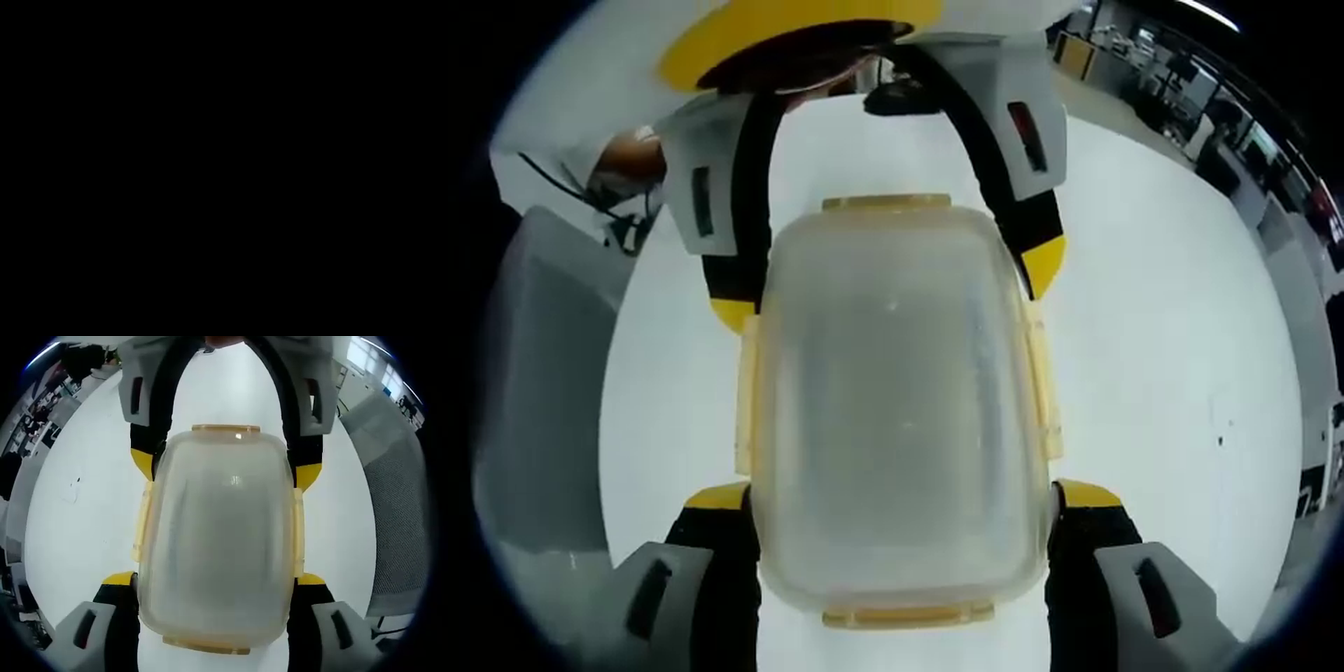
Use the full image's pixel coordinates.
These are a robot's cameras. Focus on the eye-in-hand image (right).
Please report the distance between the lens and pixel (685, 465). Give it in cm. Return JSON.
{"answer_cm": 15.2}
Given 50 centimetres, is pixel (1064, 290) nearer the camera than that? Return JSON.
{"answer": true}
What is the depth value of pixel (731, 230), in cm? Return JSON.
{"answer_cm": 7.8}
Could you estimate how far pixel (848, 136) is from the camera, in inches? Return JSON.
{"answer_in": 10.4}
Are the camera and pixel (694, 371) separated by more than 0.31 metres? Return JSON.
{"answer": false}
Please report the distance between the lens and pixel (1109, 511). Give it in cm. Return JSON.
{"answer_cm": 6.7}
